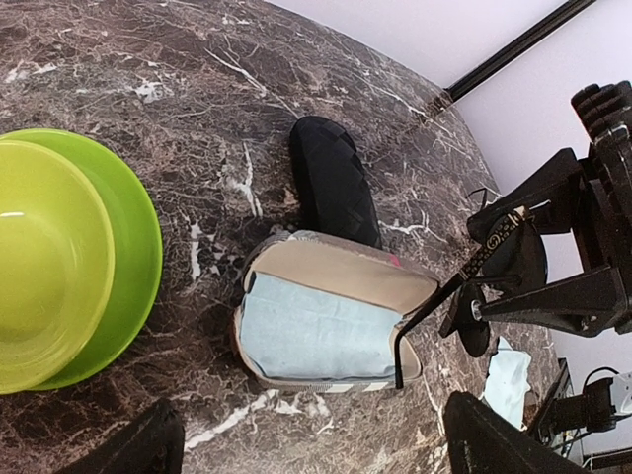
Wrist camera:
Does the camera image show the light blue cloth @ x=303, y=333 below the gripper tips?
no
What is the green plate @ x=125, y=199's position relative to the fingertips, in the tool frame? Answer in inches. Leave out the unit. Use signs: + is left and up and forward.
(4.5, 1.3, 4.5)
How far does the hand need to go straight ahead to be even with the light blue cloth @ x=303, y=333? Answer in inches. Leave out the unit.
4.5
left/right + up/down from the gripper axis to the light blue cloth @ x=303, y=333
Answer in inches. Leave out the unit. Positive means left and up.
(0.2, -2.4)
